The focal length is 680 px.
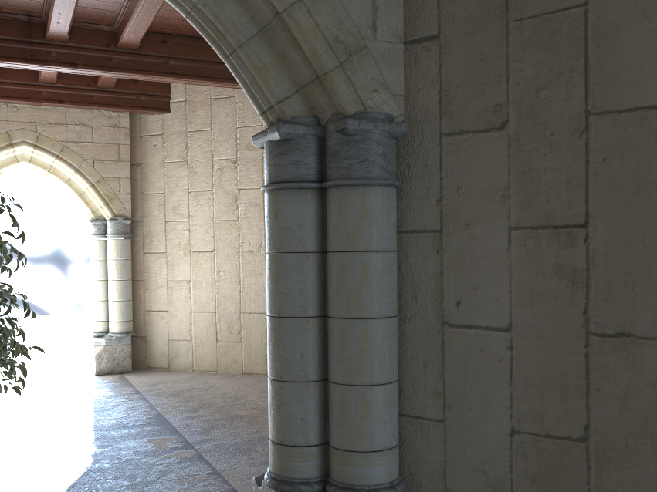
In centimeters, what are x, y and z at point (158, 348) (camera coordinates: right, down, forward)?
(-196, 118, 781)

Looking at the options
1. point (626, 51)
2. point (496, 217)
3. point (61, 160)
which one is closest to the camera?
point (626, 51)

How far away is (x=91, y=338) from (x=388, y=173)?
6.21 m

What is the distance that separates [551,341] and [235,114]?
19.2 ft

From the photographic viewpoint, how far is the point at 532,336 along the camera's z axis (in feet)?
7.35

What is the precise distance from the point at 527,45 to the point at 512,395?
115cm

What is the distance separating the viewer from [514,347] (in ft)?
7.47

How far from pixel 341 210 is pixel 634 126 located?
943 millimetres

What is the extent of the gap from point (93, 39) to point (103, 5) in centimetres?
50

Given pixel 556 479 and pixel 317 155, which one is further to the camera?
pixel 317 155

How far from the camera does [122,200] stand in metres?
7.66

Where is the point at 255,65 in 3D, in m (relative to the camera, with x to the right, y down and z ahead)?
(-0.25, -0.62, 2.39)

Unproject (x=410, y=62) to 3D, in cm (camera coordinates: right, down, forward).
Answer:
(30, -66, 252)

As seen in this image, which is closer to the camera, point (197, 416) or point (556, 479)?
point (556, 479)

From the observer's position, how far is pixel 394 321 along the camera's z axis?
2412mm

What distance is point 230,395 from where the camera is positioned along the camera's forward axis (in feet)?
20.6

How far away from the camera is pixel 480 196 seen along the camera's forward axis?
2.36 meters

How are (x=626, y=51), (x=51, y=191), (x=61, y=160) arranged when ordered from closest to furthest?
(x=626, y=51) < (x=61, y=160) < (x=51, y=191)

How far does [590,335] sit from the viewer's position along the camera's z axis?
2133mm

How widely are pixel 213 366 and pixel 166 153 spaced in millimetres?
2481

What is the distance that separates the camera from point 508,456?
228cm

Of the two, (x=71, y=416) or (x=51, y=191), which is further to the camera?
(x=51, y=191)

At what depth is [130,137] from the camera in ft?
26.1
